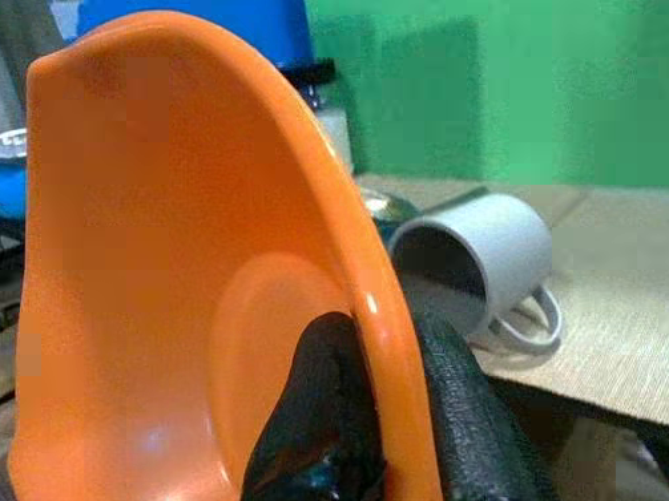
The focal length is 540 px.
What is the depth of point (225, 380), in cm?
17.4
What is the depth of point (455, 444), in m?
0.061
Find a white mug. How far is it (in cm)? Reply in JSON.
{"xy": [482, 267], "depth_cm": 32.7}
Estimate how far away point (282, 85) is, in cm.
7.3
